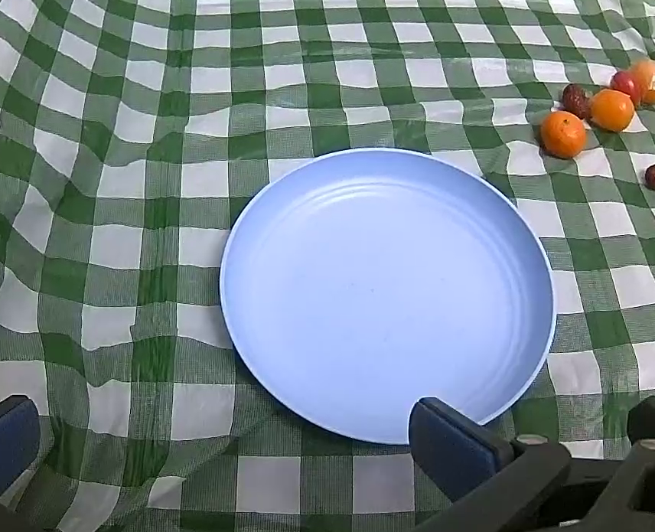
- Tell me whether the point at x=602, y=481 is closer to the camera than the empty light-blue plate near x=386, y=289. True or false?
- true
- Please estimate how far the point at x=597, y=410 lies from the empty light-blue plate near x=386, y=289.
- 15.2 cm
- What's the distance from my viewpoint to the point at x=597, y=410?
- 30.4 cm
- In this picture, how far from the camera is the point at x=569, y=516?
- 8.8 cm
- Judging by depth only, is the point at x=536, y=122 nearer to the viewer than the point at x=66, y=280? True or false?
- false
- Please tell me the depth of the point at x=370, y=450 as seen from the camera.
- 29.5 cm
